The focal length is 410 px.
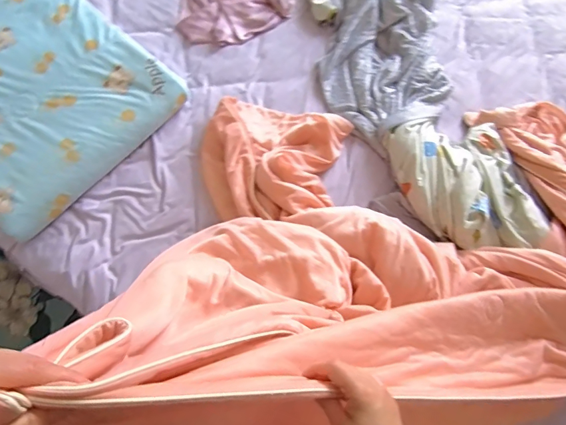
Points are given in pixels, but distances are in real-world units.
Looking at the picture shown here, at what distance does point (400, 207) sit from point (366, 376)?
520mm

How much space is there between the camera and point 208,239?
75.9 cm

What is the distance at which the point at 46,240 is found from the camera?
828mm

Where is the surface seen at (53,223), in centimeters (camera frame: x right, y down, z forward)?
(-46.5, 2.4, 83.2)

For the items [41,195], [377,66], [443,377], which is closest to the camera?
[443,377]

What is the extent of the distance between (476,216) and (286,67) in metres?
0.554

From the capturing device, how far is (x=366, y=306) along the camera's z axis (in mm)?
715

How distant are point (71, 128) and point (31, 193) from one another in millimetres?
151

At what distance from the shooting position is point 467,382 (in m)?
0.647

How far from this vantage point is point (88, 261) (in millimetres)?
817

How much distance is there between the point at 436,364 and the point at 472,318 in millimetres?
116

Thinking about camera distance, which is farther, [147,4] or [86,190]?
[147,4]

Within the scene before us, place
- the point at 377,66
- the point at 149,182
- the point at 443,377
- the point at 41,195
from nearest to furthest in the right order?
the point at 443,377
the point at 41,195
the point at 149,182
the point at 377,66

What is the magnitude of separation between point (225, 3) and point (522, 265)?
907 millimetres

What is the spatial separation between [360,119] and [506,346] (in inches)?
21.65

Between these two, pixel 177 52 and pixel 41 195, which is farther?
pixel 177 52

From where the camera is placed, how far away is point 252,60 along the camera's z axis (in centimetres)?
101.0

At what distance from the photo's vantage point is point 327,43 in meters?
1.029

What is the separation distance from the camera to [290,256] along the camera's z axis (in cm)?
71.5

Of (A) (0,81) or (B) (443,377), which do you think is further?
(A) (0,81)

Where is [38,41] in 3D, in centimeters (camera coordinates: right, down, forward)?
(-53.5, -37.1, 91.4)

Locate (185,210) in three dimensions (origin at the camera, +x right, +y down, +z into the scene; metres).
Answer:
(-0.205, -0.002, 0.863)

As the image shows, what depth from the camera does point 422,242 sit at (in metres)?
0.755
